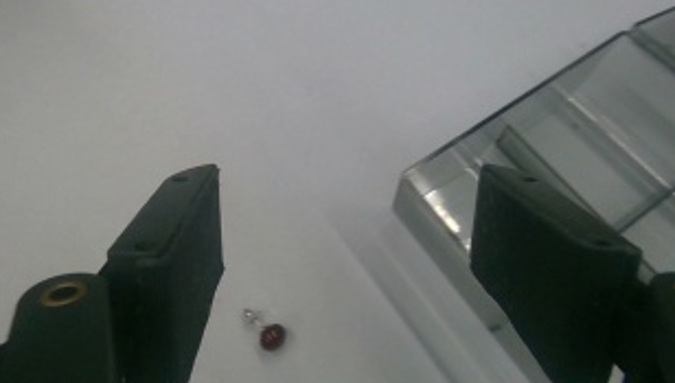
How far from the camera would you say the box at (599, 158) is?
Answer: ~23.3 centimeters
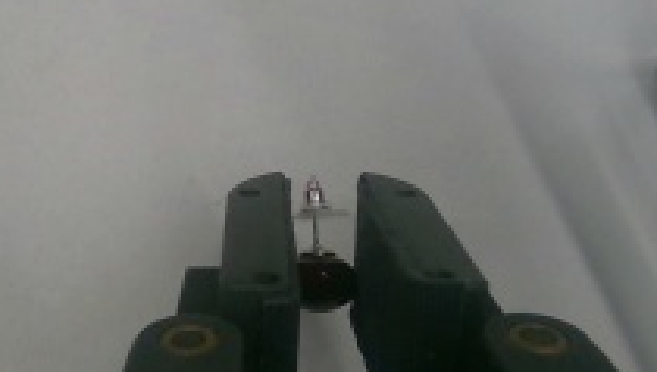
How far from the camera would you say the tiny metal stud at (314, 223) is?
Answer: ~11.1 centimeters
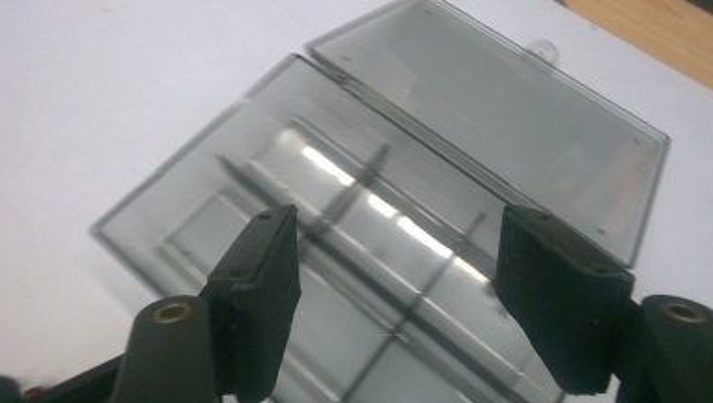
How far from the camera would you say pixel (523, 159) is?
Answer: ~23.4 centimeters
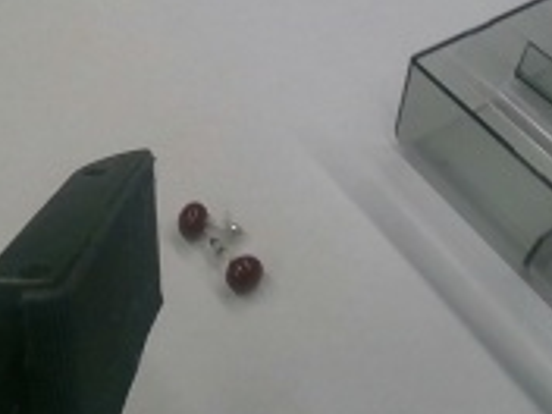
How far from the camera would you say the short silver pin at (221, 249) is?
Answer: ~20.8 centimeters
